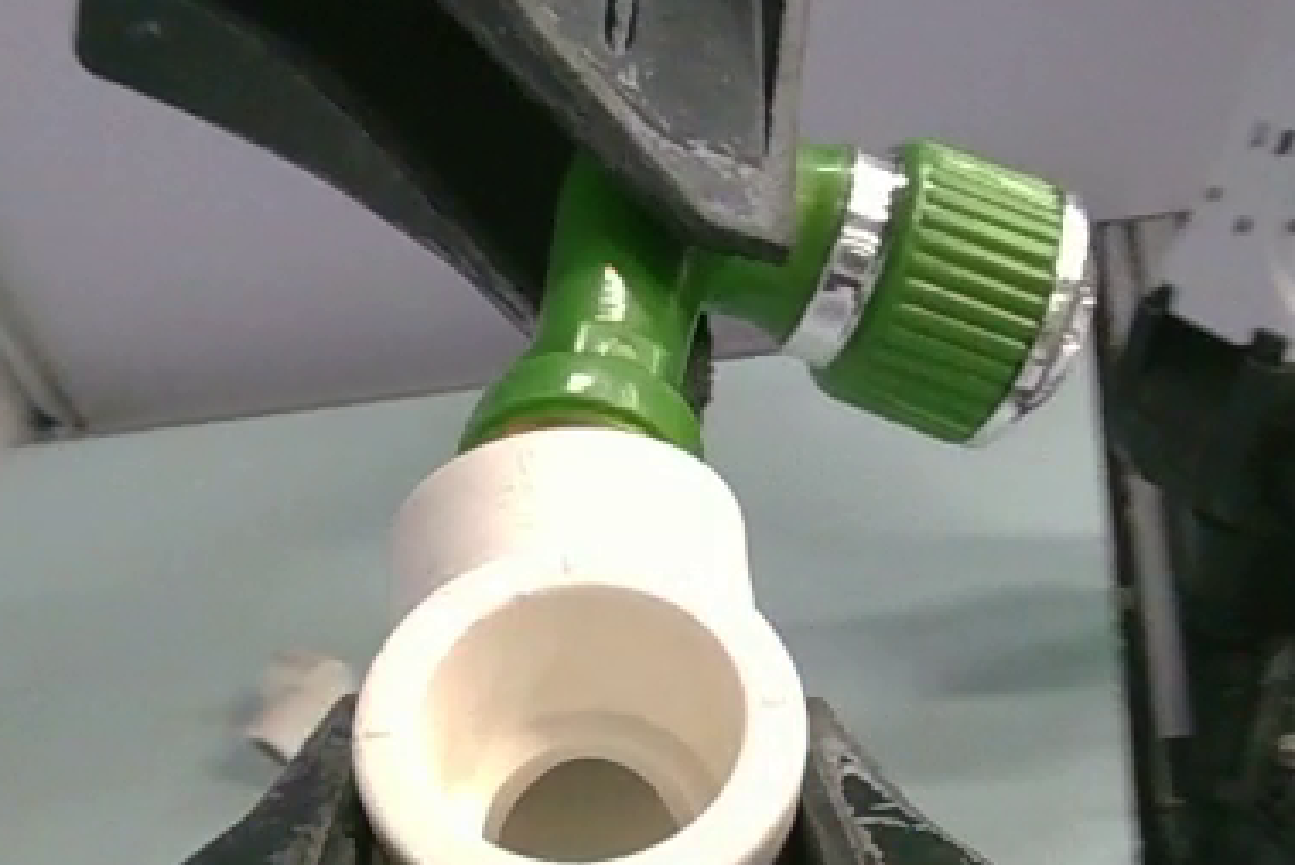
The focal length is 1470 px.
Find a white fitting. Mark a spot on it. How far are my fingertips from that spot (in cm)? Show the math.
Where the fingertips would meet: pixel (604, 726), depth ≈ 14.9 cm
White fitting: pixel (582, 709), depth ≈ 12.5 cm
Ahead = object depth − fingertip depth = 12.5 − 14.9 = -2.4 cm
Right of the fingertips ≈ -0.1 cm
Down from the fingertips ≈ -0.4 cm
Total distance = √(ahead² + right² + down²) = √((-2.4)² + (-0.1)² + (-0.4)²) = 2.4 cm
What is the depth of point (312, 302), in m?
0.968
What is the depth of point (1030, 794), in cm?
57.3
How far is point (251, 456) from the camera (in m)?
0.913
